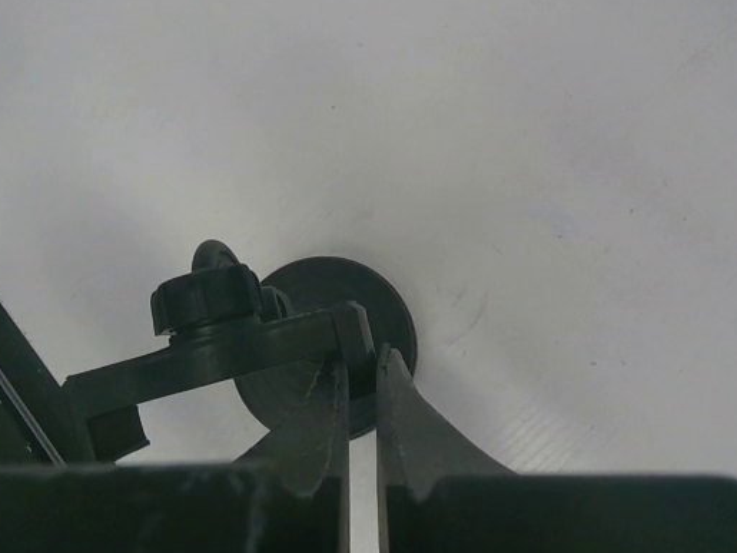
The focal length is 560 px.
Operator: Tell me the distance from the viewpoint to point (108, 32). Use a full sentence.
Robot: Point (108, 32) is at a depth of 424 millimetres.
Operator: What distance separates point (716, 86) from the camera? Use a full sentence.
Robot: Point (716, 86) is at a depth of 340 millimetres.
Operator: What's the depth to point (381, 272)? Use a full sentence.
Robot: The distance between the lens and point (381, 272) is 348 millimetres.
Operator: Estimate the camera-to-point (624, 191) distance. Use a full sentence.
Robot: The camera is separated from point (624, 191) by 335 millimetres.
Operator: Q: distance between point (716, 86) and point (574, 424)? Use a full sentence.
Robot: The straight-line distance between point (716, 86) and point (574, 424) is 222 millimetres.
